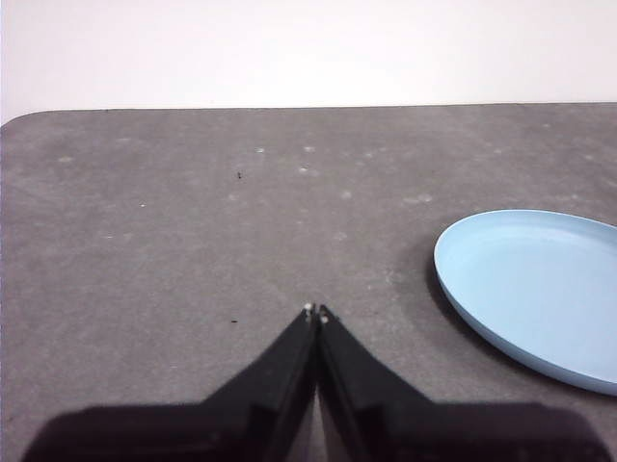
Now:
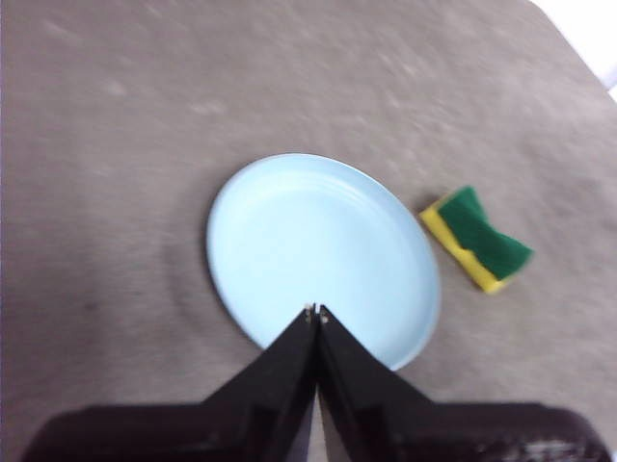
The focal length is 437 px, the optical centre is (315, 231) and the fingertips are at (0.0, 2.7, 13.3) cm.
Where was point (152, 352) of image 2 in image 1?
[394, 356]
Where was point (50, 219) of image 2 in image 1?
[305, 265]
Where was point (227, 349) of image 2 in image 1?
[470, 363]
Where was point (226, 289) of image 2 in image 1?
[466, 309]
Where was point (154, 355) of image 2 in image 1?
[396, 359]
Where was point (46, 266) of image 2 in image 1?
[302, 292]
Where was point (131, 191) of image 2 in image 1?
[364, 248]
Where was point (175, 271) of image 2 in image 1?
[409, 300]
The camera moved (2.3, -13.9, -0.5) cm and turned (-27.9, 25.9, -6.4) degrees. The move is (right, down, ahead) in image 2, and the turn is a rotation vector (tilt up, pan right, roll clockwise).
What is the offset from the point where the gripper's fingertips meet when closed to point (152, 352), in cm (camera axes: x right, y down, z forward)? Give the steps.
Match in image 1: (394, 356)
Lens distortion: small
Without the rotation = (394, 356) rotated by (27.9, -25.9, 6.4) degrees = (187, 132)
Parallax in y = 132 - 352 = -220 px
Pixels from centre = 132 - 231 = -99 px
Depth = (focal length × move down - pixels from centre × move ahead) / parallax = (437 × (-13.9) - (-99) × (-0.5)) / (-220) = (-6074.3 - 49.5) / (-220) = -6123.8 / (-220) = 27.8 cm
Right of the camera = (x - centre x) × depth / focal length = (152 - 315) × 27.8 / 437 = -10.4 cm
Down from the camera = (y - centre y) × depth / focal length = (352 - 231) × 27.8 / 437 = 7.7 cm
Offset = (right, down, depth) - fingertips = (-10.4, 7.7, 27.8) - (0.0, 2.7, 13.3) = (-10.4, 5.0, 14.5) cm
If I closed now, would that point be between the fingertips? no
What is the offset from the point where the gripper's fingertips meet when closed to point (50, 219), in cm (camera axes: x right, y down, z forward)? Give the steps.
Match in image 1: (305, 265)
Lens distortion: small
Without the rotation = (305, 265) rotated by (27.9, -25.9, 6.4) degrees = (84, 12)
Parallax in y = 12 - 219 = -207 px
Pixels from centre = 12 - 231 = -219 px
Depth = (focal length × move down - pixels from centre × move ahead) / parallax = (437 × (-13.9) - (-219) × (-0.5)) / (-207) = (-6074.3 - 109.5) / (-207) = -6183.8 / (-207) = 29.9 cm
Right of the camera = (x - centre x) × depth / focal length = (50 - 315) × 29.9 / 437 = -18.1 cm
Down from the camera = (y - centre y) × depth / focal length = (219 - 231) × 29.9 / 437 = -0.8 cm
Offset = (right, down, depth) - fingertips = (-18.1, -0.8, 29.9) - (0.0, 2.7, 13.3) = (-18.1, -3.5, 16.6) cm
If I closed now, would that point be between the fingertips? no
